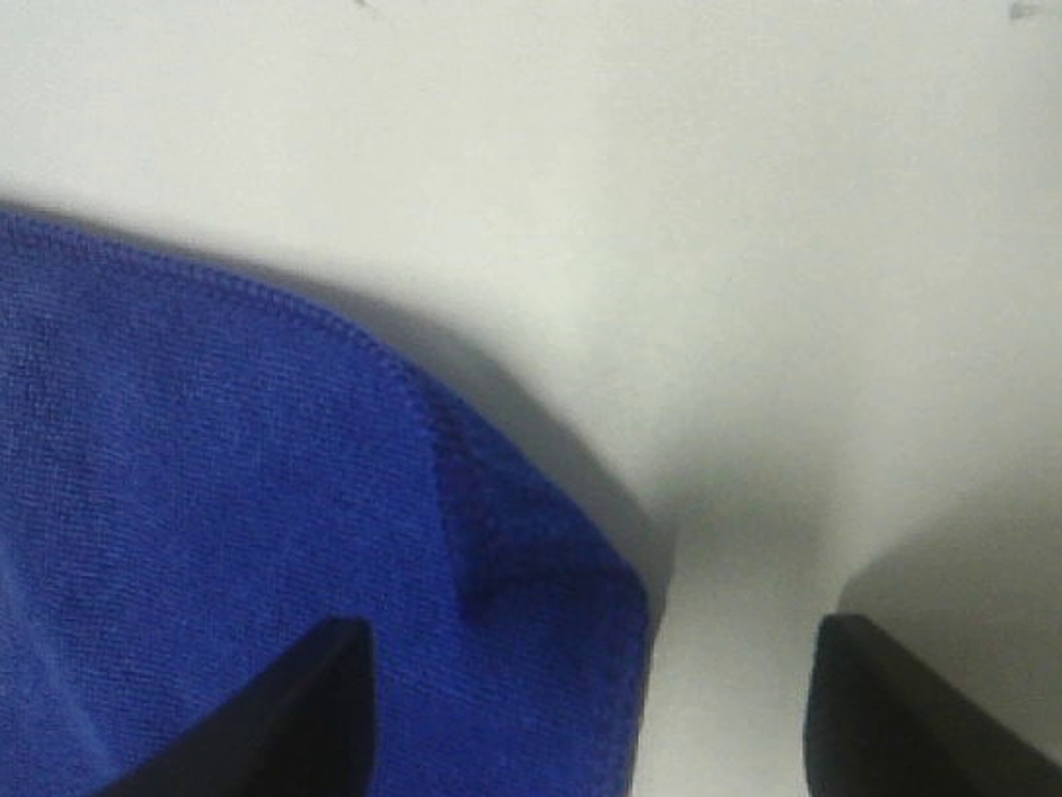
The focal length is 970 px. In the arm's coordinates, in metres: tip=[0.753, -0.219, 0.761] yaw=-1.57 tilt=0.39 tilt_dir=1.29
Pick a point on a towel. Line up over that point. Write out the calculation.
Towel: at (182, 547)
Where the gripper would land: (638, 627)
Offset right in the picture: about -0.081 m
Offset up in the picture: about -0.001 m
Picture right, in the arm's axes = (cos(yaw), sin(yaw)) = (cos(-1.57), sin(-1.57)) = (0.001, -1.000)
Picture up, in the arm's axes = (-sin(yaw), cos(yaw)) = (1.000, 0.001)
Move = offset right * picture right + offset up * picture up = -0.081 * (0.001, -1.000) + (-0.001) * (1.000, 0.001) = (-0.001, 0.081) m
New position = tip + move = (0.753, -0.219) + (-0.001, 0.081) = (0.752, -0.138) m
Distance to move = sqrt((-0.001)^2 + 0.081^2) = 0.081 m
Already lined up (within 0.02 m)? 0.081 >= 0.02, so no
